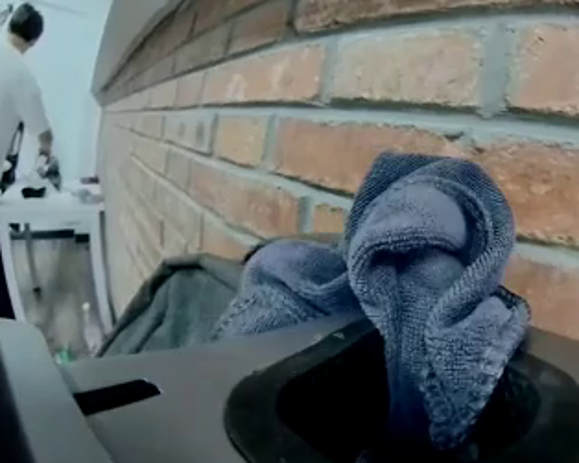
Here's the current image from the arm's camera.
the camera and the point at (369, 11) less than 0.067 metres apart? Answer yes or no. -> no
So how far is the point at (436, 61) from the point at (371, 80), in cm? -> 4.5
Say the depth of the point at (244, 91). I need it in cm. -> 27.5
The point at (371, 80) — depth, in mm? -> 151
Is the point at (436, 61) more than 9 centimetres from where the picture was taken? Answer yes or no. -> yes
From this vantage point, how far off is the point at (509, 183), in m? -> 0.097
